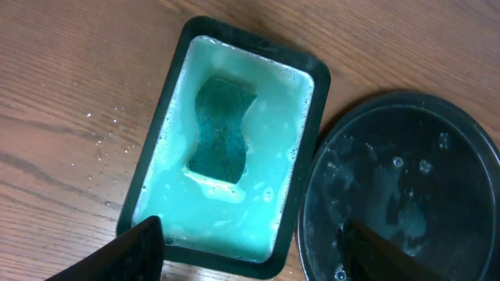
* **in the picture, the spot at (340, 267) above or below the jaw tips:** below
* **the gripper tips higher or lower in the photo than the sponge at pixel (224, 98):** lower
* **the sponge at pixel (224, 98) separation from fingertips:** 22.0 centimeters
